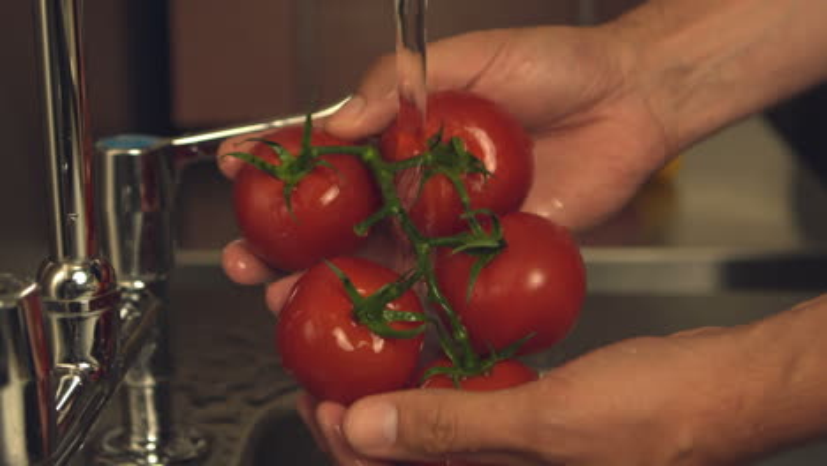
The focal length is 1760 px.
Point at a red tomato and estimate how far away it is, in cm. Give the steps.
Location: (477, 142)
Edge pixels: (398, 182), (529, 138)
Apparent span = √((529 - 398)² + (182 - 138)²) = 138 px
Real span ≈ 6.2 cm
Depth = focal length × real span / apparent span = 1760 × 6.2 / 138 = 79.1 cm
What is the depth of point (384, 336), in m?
0.71
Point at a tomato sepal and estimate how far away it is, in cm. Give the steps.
Location: (379, 306)
Edge pixels: (326, 263), (426, 329)
Apparent span = √((426 - 326)² + (329 - 263)²) = 120 px
Real span ≈ 4.8 cm
Depth = focal length × real span / apparent span = 1760 × 4.8 / 120 = 70.4 cm
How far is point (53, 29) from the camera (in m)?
0.64
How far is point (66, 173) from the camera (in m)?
0.66
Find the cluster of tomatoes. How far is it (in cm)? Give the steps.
Location: (444, 237)
Edge pixels: (235, 209), (582, 293)
Apparent span = √((582 - 235)² + (293 - 209)²) = 357 px
Real span ≈ 15.4 cm
Depth = focal length × real span / apparent span = 1760 × 15.4 / 357 = 75.9 cm
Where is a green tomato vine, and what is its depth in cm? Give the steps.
Location: (419, 244)
Edge pixels: (310, 120), (493, 364)
Apparent span = √((493 - 310)² + (364 - 120)²) = 305 px
Real span ≈ 12.9 cm
Depth = focal length × real span / apparent span = 1760 × 12.9 / 305 = 74.4 cm
